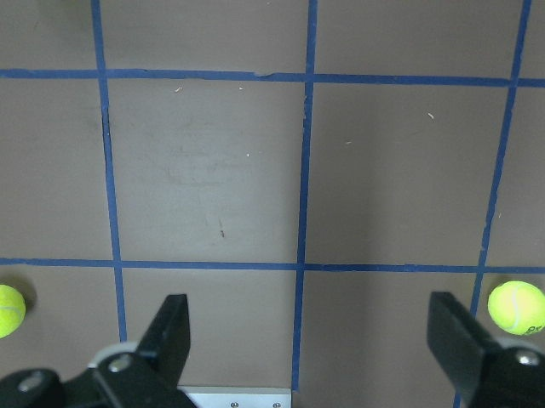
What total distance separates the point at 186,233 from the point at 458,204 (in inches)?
13.71

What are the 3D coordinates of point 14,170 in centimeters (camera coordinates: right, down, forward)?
(-32.6, -3.9, 48.7)

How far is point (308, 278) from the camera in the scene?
530 millimetres

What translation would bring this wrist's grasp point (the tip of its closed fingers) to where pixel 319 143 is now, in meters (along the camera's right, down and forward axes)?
(0.037, -0.111, 0.323)

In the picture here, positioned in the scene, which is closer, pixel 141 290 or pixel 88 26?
pixel 88 26

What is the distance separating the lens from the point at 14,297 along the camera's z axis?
0.503 metres

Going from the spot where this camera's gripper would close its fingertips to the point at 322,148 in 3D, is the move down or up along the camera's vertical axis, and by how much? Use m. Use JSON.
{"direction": "up", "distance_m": 0.105}

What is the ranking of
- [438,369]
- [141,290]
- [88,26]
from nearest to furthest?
[88,26] → [141,290] → [438,369]

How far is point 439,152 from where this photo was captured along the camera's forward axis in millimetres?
488

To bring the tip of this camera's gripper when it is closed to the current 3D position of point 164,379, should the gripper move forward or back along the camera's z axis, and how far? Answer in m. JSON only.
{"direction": "back", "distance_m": 0.048}

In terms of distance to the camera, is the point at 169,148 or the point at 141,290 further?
the point at 141,290

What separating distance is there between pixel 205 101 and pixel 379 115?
0.677 feet

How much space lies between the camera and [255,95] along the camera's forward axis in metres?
0.467

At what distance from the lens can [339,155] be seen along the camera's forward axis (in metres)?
0.487

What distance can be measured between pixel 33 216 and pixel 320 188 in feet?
1.195

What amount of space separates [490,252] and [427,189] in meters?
0.124

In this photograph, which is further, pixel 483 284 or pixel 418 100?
pixel 483 284

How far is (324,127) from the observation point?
0.478 meters

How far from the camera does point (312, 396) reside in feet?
1.902

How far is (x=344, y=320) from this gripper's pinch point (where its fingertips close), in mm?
415

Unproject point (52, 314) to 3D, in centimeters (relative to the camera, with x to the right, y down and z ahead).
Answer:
(-30.9, 15.2, 54.0)

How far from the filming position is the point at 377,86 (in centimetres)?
46.6

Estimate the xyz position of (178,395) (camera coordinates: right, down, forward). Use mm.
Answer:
(-20, 39, 80)

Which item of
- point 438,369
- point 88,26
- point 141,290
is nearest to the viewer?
point 88,26

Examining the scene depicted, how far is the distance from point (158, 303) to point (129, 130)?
233 mm

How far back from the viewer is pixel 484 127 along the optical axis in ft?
1.577

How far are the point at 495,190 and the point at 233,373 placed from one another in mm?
431
